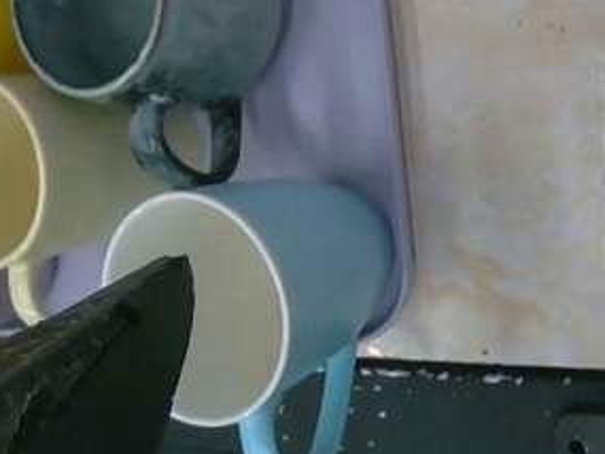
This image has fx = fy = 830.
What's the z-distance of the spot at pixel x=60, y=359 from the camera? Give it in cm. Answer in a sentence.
The spot at pixel x=60, y=359 has a depth from the camera of 10.3cm.
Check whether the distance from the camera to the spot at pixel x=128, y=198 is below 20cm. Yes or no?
no
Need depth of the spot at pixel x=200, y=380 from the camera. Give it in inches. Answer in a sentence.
Looking through the camera, the spot at pixel x=200, y=380 is about 12.4in away.
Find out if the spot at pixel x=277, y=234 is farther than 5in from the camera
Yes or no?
yes
